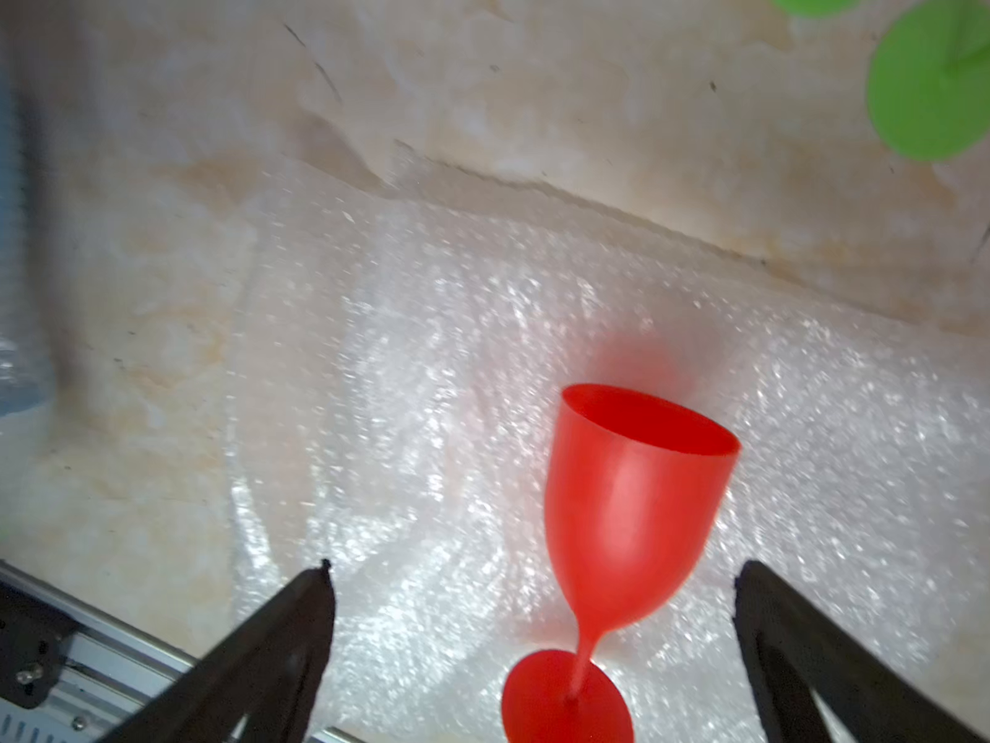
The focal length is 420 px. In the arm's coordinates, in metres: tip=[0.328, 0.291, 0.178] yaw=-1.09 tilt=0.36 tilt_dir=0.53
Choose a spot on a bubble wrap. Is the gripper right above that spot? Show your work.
Bubble wrap: at (426, 313)
Spot straight below the gripper: (535, 422)
Error right in the image ≈ -0.064 m
Error up in the image ≈ 0.063 m
Image right, in the arm's axes = (cos(yaw), sin(yaw)) = (cos(-1.09), sin(-1.09)) = (0.462, -0.887)
Image up, in the arm's axes = (-sin(yaw), cos(yaw)) = (0.887, 0.462)
Move = error right × image right + error up × image up = -0.064 × (0.462, -0.887) + 0.063 × (0.887, 0.462) = (0.026, 0.086) m
New position = tip + move = (0.328, 0.291) + (0.026, 0.086) = (0.354, 0.377) m
Distance to move = √(0.026² + 0.086²) = 0.090 m
Lined up (within 0.02 m)? 0.090 ≥ 0.02, so no
